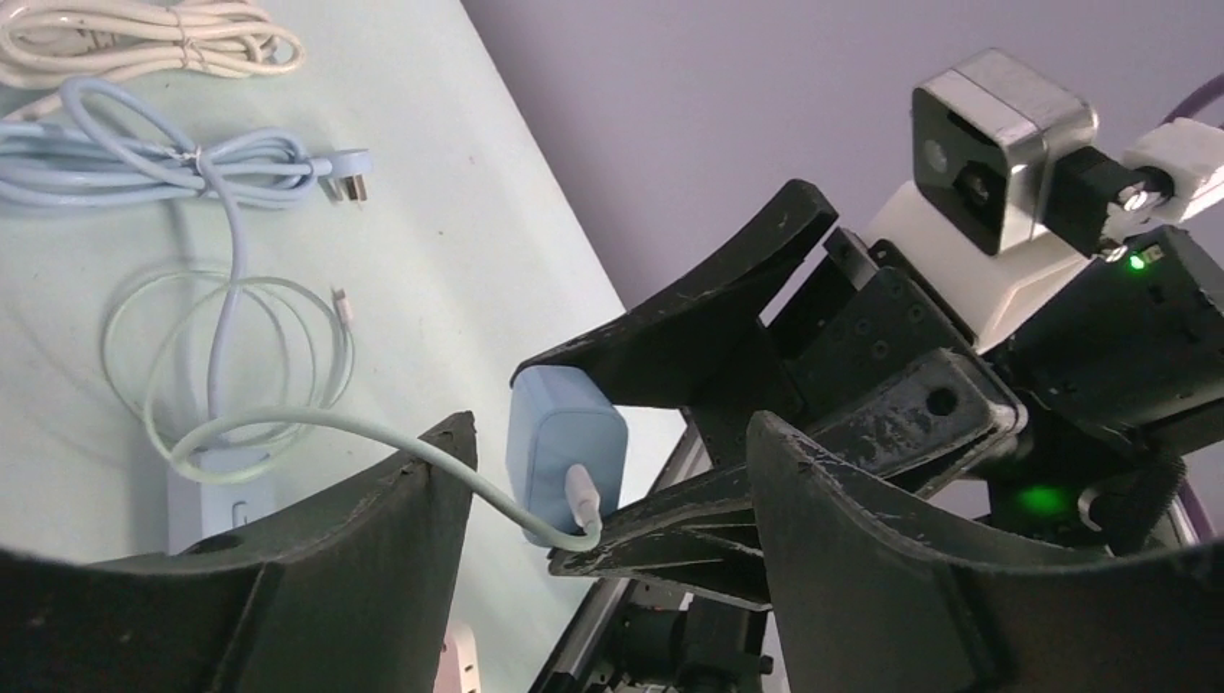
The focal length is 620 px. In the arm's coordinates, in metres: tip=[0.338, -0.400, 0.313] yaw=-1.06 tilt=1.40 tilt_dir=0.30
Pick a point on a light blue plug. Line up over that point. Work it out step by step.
Light blue plug: at (567, 425)
Going straight down, the gripper lands at: (533, 446)
Offset right in the image ~ 0.006 m
Offset up in the image ~ 0.006 m
Image right, in the arm's axes = (cos(yaw), sin(yaw)) = (cos(-1.06), sin(-1.06)) = (0.489, -0.872)
Image up, in the arm's axes = (-sin(yaw), cos(yaw)) = (0.872, 0.489)
Move = offset right * image right + offset up * image up = 0.006 * (0.489, -0.872) + 0.006 * (0.872, 0.489) = (0.008, -0.002) m
Target = tip + move = (0.338, -0.400) + (0.008, -0.002) = (0.346, -0.402) m
Length of the move = sqrt(0.008**2 + (-0.002)**2) = 0.008 m
Already lined up (within 0.02 m)? 0.008 < 0.02, so yes
